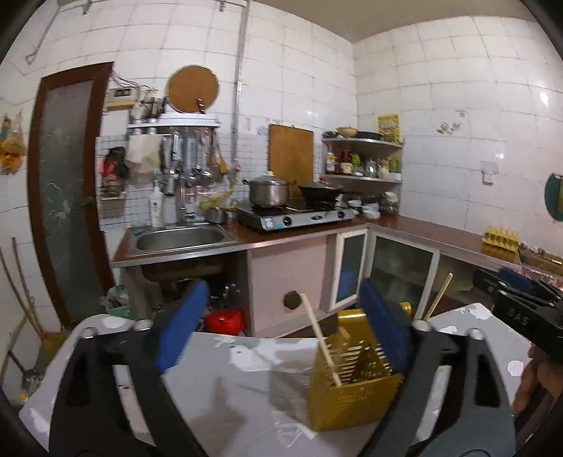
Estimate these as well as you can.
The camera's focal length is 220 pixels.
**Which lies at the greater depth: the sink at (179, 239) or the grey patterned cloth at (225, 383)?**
sink

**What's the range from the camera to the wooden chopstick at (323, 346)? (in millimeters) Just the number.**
226

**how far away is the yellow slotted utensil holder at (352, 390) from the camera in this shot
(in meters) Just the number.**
0.165

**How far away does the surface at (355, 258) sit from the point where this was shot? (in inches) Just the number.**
57.5

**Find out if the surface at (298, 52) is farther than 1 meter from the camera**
Yep.

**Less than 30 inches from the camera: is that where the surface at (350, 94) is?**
Nope.

